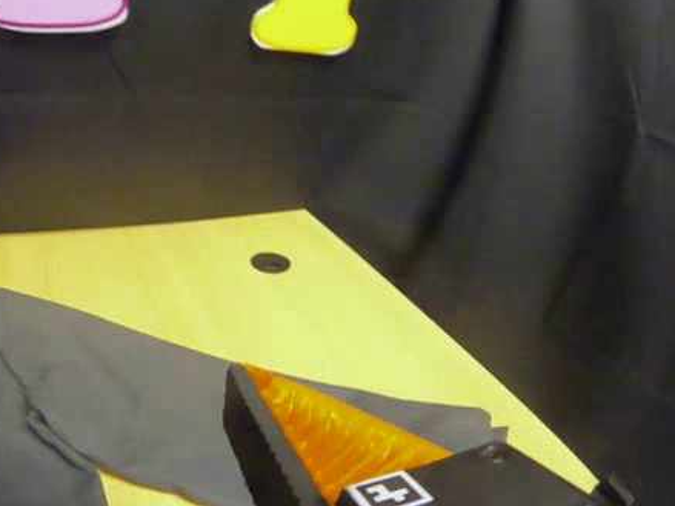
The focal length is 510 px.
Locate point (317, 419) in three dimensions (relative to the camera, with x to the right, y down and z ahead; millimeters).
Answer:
(-1, 49, 126)

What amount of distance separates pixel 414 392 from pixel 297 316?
0.182m

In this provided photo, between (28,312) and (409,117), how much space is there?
68.8 centimetres

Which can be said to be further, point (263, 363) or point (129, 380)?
point (263, 363)

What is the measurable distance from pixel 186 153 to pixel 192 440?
0.418 metres

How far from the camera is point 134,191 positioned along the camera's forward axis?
24.35 inches

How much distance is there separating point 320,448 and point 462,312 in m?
0.848

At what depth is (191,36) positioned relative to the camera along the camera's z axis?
507 mm

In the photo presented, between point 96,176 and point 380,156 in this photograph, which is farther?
point 380,156

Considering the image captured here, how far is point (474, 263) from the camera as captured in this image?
906 mm

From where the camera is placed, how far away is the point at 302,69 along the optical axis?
2.108 feet

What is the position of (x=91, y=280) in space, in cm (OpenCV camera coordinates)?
(-29.5, 4.5, 55.1)

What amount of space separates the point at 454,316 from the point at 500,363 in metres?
0.144

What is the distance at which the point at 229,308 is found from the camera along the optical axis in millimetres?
579

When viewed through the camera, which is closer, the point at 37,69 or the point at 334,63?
the point at 37,69

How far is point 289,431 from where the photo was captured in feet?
0.391

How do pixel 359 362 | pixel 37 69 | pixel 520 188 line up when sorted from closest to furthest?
pixel 37 69 → pixel 359 362 → pixel 520 188

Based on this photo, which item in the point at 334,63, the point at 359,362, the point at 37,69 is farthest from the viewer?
the point at 334,63

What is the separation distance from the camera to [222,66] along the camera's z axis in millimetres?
560

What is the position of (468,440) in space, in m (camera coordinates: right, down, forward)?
(0.155, 0.211, 0.462)

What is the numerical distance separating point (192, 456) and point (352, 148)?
592 millimetres

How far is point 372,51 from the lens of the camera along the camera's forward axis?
706mm

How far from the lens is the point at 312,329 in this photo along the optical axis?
58.2cm
